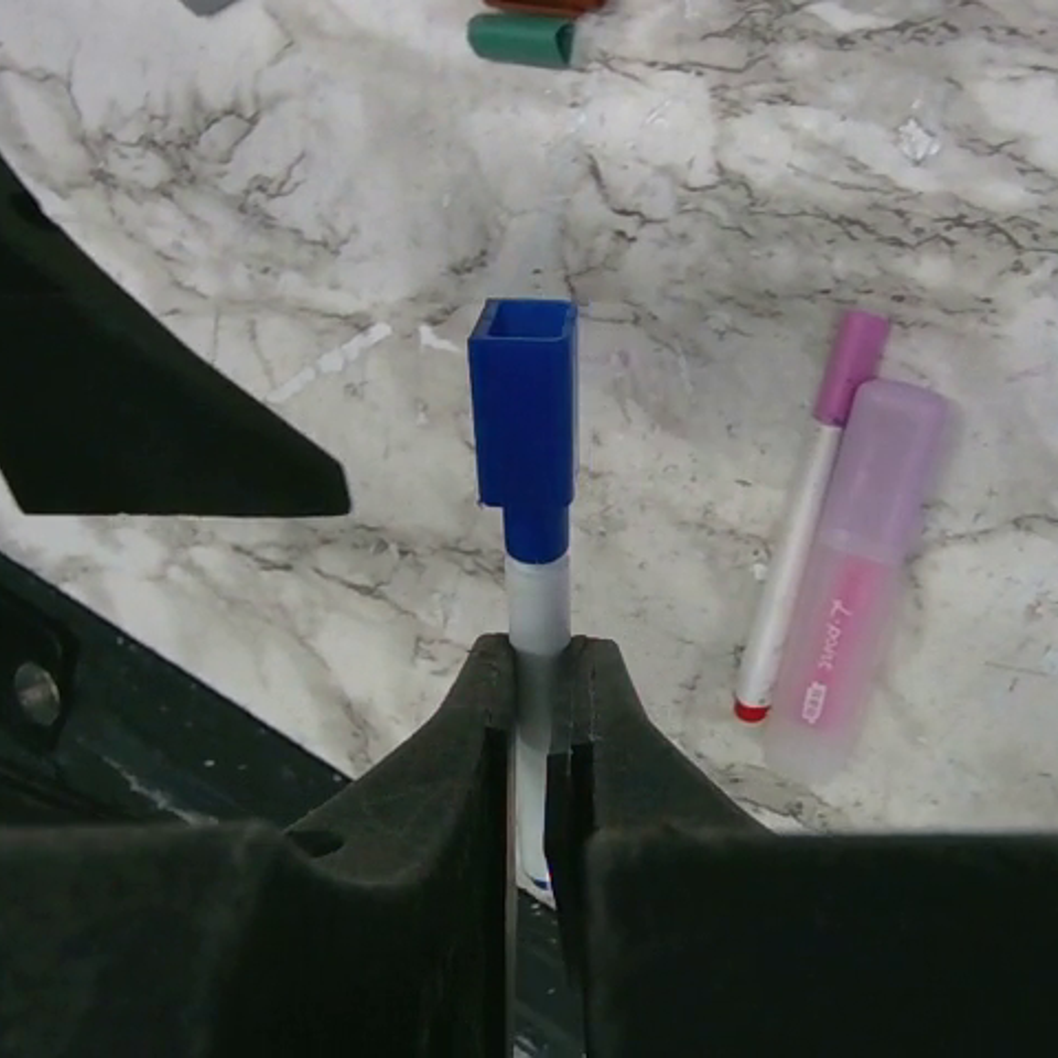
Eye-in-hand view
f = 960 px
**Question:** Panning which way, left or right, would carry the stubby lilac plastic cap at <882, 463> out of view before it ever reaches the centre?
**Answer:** Left.

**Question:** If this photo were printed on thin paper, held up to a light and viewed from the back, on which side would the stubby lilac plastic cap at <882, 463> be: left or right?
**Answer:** Left.

